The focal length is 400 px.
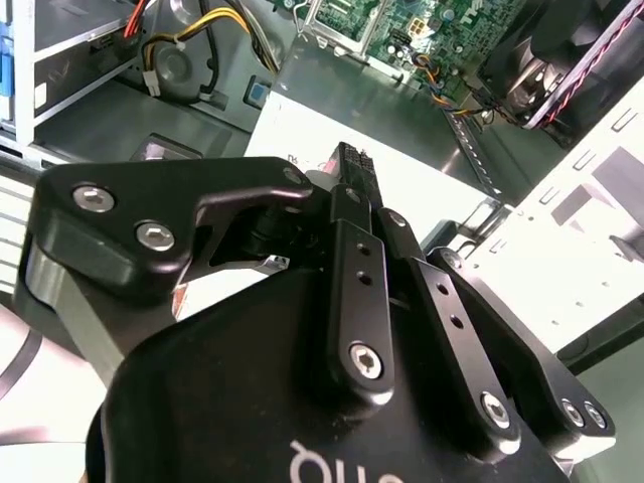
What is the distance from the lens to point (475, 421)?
2.72 inches

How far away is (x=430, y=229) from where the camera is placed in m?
0.235

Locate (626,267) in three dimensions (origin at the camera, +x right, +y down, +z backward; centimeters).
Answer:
(35.1, 3.1, -45.2)

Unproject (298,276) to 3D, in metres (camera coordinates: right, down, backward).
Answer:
(-0.005, 0.008, -0.093)

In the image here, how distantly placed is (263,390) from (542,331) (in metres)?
0.562

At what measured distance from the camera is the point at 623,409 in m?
1.715

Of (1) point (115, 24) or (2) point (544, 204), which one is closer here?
(2) point (544, 204)

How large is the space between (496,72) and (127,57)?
262 millimetres

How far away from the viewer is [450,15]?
283mm

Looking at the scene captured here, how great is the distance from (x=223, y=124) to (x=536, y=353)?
319mm

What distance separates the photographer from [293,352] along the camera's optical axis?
2.90 inches

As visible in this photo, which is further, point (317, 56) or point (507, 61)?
point (317, 56)

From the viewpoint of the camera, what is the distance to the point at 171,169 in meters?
0.095

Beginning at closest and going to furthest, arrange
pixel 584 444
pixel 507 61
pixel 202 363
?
pixel 202 363 → pixel 584 444 → pixel 507 61

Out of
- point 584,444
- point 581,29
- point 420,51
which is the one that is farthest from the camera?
point 420,51

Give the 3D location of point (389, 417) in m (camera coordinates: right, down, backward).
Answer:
(0.013, 0.032, -0.071)

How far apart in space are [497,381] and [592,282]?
484mm

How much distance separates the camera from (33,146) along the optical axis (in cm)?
20.8

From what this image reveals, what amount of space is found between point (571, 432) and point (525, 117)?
158 millimetres

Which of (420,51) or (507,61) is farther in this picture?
(420,51)

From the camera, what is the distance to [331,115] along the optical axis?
0.203 m

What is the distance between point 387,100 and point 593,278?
0.364m

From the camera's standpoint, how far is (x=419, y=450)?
0.224 feet
